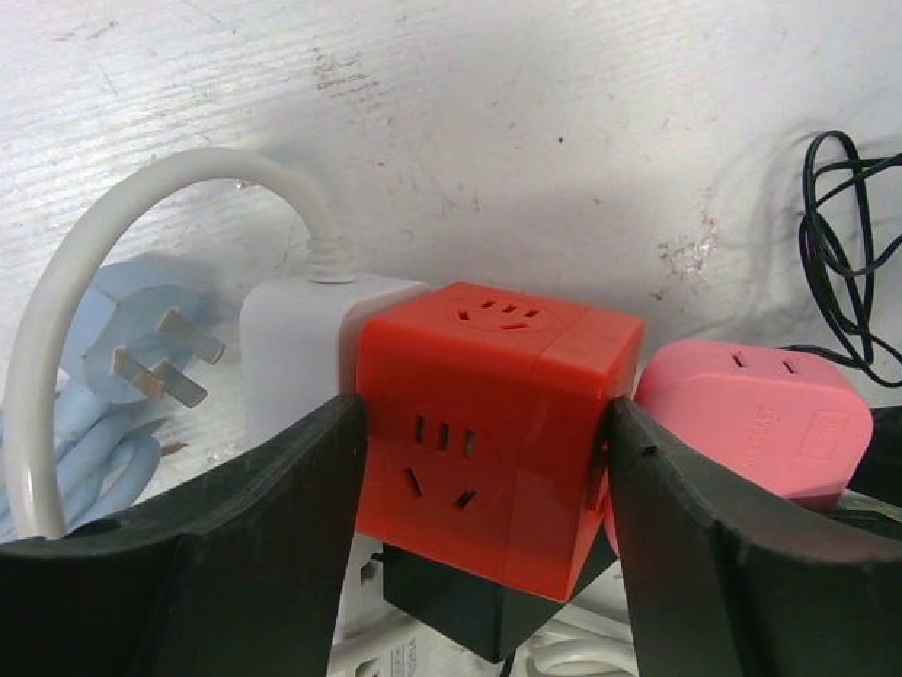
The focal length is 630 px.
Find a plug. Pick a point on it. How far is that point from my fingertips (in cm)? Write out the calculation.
Where the fingertips would meet: pixel (484, 407), depth: about 14.9 cm
Plug: pixel (134, 341), depth: about 16.4 cm
Forward = object depth - fingertip depth = 16.4 - 14.9 = 1.5 cm
Right of the fingertips: about -9.2 cm
Down from the fingertips: about -1.5 cm
Total distance = sqrt(forward^2 + right^2 + down^2) = sqrt(1.5^2 + (-9.2)^2 + (-1.5)^2) = 9.4 cm
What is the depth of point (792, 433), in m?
0.148
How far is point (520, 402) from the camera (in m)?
0.132
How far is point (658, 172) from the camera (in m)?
0.227
